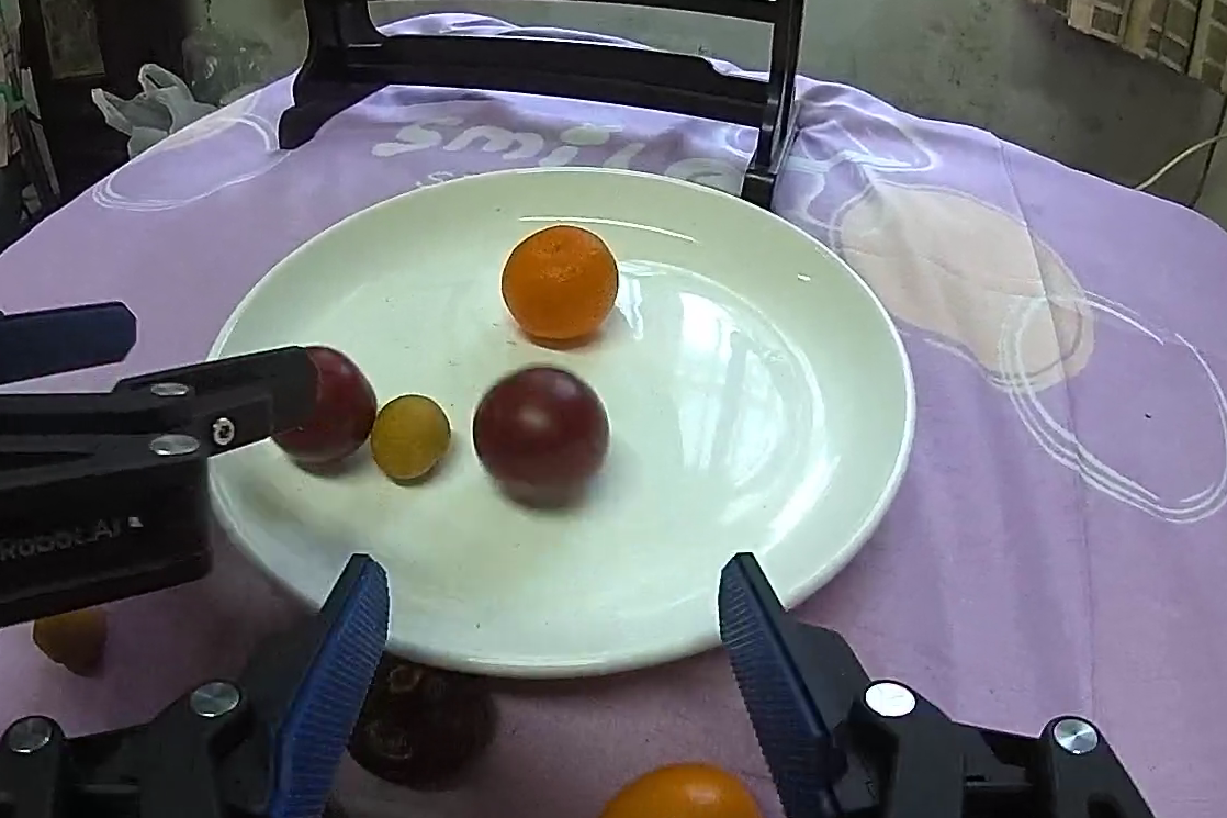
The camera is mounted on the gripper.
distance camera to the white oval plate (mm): 183
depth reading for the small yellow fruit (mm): 213
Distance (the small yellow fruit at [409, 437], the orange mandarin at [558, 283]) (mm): 83
